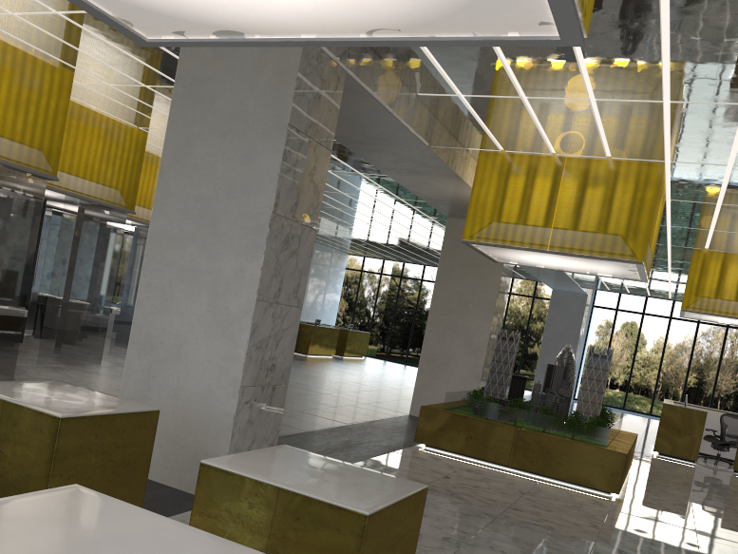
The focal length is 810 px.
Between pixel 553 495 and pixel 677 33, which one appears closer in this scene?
pixel 677 33

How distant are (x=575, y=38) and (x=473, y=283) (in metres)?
17.6

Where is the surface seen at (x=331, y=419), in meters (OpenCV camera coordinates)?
(-0.84, 3.16, 18.21)

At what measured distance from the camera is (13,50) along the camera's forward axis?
12.9 meters

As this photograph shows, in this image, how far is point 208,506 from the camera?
5695mm

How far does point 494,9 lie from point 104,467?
4.79m

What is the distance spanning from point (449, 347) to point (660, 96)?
1142 centimetres

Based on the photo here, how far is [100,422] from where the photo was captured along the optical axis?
671 centimetres

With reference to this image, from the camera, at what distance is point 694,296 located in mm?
25654

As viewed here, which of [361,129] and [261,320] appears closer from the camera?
[261,320]

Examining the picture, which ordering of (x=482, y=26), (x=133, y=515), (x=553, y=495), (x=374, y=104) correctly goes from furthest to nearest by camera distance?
(x=553, y=495)
(x=374, y=104)
(x=482, y=26)
(x=133, y=515)

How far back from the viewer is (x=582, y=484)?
624 inches

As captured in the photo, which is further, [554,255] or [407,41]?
[554,255]

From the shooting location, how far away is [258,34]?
557 cm

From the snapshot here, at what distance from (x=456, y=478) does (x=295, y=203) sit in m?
6.56

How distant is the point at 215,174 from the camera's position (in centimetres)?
945

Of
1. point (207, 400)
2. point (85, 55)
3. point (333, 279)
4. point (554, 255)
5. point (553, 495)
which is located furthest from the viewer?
point (333, 279)

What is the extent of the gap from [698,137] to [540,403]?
648 cm

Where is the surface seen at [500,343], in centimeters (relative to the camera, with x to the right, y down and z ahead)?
(274, 147, 1889)

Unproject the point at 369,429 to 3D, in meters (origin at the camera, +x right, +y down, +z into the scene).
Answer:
(-0.03, 3.30, 17.87)

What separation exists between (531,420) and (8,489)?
39.1 feet

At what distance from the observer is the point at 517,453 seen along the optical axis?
53.2 ft

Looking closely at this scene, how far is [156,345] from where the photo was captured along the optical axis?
9481 millimetres
